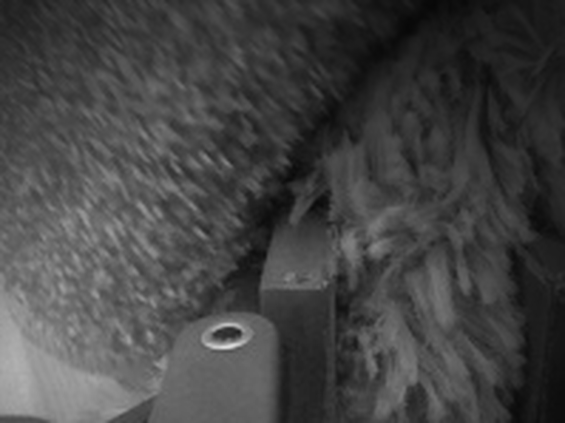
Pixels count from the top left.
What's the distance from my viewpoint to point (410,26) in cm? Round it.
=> around 8 centimetres
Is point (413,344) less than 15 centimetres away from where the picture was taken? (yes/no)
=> yes
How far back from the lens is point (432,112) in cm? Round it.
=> around 8 centimetres
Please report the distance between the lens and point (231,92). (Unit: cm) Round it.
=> around 8 centimetres
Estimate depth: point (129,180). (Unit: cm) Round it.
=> around 9 centimetres
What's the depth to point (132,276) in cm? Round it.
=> around 10 centimetres
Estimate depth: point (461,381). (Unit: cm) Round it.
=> around 8 centimetres
